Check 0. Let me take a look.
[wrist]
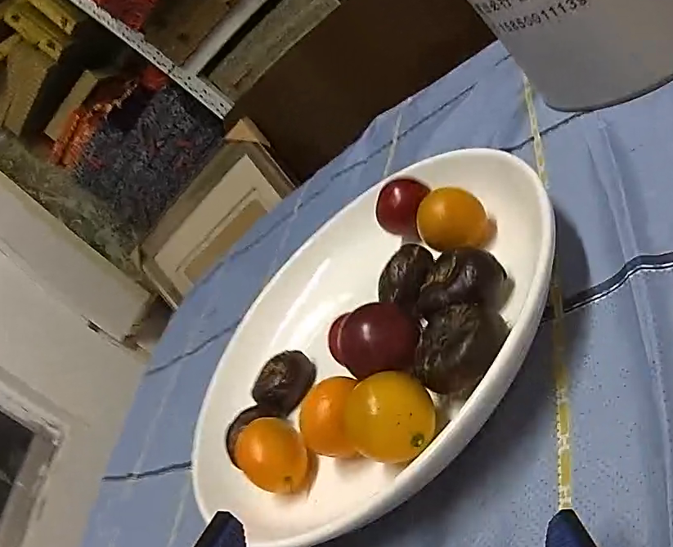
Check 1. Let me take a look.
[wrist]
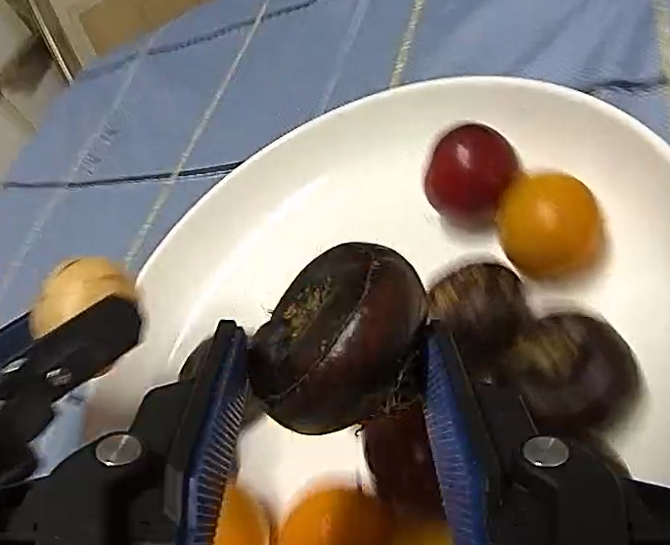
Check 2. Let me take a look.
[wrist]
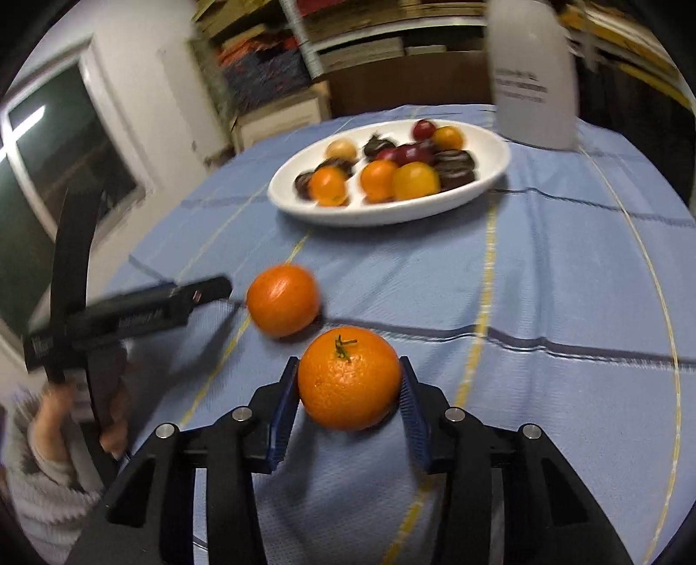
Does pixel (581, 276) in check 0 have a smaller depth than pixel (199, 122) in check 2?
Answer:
yep
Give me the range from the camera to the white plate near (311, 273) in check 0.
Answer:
0.38 meters
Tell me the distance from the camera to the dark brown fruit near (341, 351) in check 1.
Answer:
0.12 meters
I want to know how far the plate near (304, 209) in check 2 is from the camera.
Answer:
0.20 meters
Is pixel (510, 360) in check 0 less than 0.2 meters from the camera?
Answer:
yep
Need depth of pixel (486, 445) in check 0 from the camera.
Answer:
0.18 meters
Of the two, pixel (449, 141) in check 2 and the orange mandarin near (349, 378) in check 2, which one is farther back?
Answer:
pixel (449, 141) in check 2
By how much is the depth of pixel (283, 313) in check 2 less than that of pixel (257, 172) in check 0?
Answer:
1.13 meters
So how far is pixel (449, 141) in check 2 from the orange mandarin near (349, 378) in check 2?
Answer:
0.27 meters
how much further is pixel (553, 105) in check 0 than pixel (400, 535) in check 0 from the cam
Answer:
0.15 meters
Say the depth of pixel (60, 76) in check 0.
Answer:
1.38 meters
